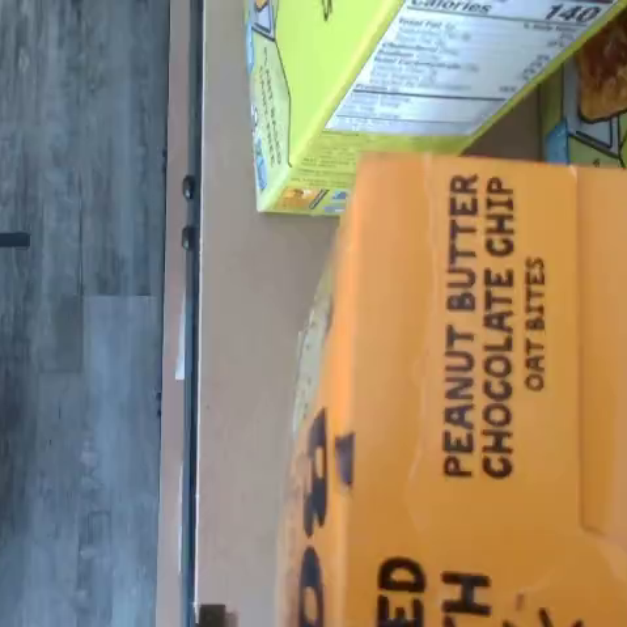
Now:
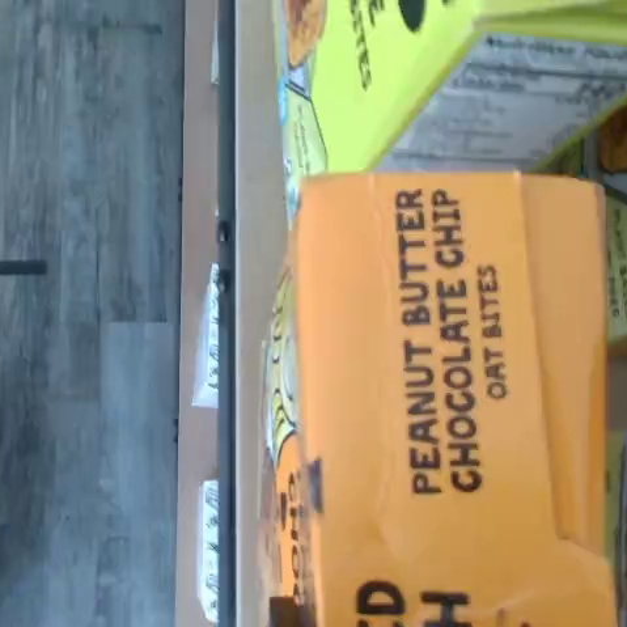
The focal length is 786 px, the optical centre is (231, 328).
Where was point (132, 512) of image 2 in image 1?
[115, 487]
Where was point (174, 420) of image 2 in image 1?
[157, 394]
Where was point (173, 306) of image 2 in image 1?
[157, 279]
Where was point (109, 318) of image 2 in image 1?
[92, 292]
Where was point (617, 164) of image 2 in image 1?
[597, 112]
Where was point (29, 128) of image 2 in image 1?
[11, 98]
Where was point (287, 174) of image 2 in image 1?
[254, 124]
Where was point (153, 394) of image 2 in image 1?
[137, 369]
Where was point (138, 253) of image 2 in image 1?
[121, 226]
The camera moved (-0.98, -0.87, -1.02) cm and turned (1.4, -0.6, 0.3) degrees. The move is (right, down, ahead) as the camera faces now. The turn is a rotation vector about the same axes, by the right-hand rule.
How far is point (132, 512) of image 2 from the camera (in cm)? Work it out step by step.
Match in image 1: (115, 487)
Lens distortion: small
With the camera's turn undone = (115, 487) rotated by (-1.4, 0.6, -0.3) degrees = (124, 507)
Shift in x = 124 - 132 = -8 px, too small to triangulate
Depth ≈ 95.6 cm
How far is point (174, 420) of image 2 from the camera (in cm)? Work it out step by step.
Match in image 1: (157, 394)
Lens distortion: small
With the camera's turn undone = (157, 394) rotated by (-1.4, 0.6, -0.3) degrees = (166, 414)
Shift in x = 166 - 174 = -8 px, too small to triangulate
Depth ≈ 98.6 cm
